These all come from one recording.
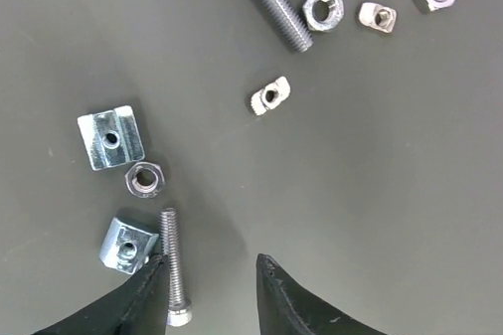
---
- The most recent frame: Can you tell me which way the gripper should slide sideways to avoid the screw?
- Right
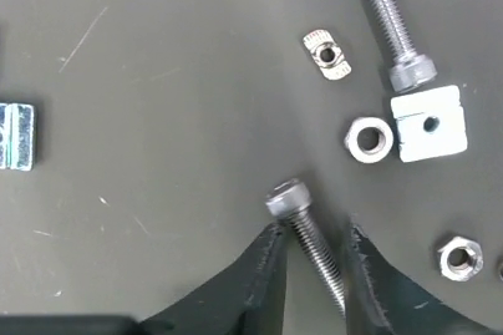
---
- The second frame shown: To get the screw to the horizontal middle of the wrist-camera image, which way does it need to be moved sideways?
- Left
